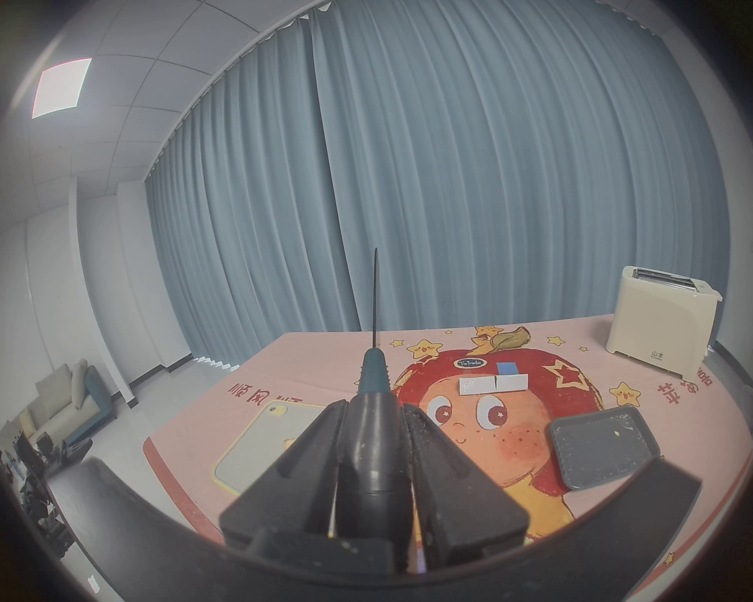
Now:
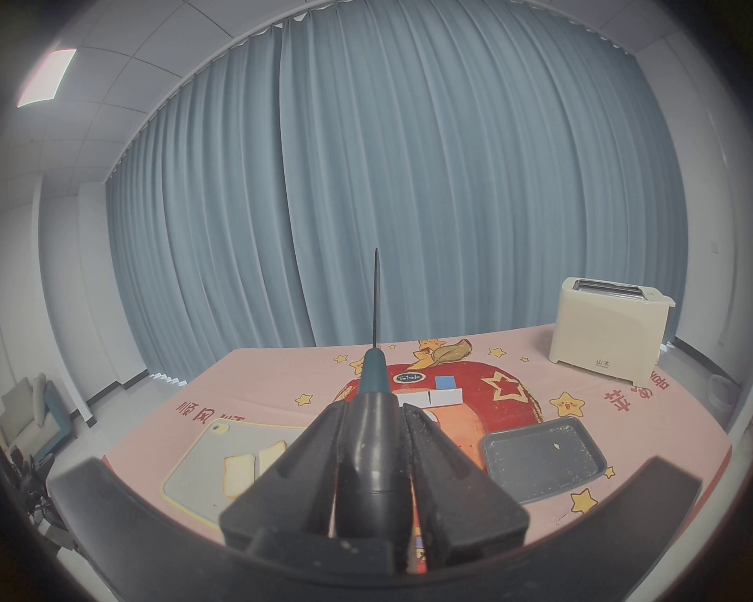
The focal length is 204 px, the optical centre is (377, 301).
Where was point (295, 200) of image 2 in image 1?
[340, 186]
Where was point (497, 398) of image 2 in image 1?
[559, 385]
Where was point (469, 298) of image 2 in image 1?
[519, 286]
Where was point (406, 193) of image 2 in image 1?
[454, 177]
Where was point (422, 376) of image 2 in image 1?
[484, 362]
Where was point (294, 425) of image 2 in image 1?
hidden
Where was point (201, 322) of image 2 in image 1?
[247, 308]
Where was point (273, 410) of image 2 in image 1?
[333, 392]
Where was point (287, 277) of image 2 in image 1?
[334, 263]
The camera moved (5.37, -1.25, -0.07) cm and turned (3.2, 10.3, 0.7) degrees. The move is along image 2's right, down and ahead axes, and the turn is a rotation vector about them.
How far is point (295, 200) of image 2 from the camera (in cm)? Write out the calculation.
Match in image 1: (340, 186)
Lens distortion: too large to triangulate
Depth ≈ 90.3 cm
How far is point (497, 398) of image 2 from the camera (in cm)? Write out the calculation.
Match in image 1: (559, 385)
Lens distortion: too large to triangulate
Depth ≈ 30.4 cm
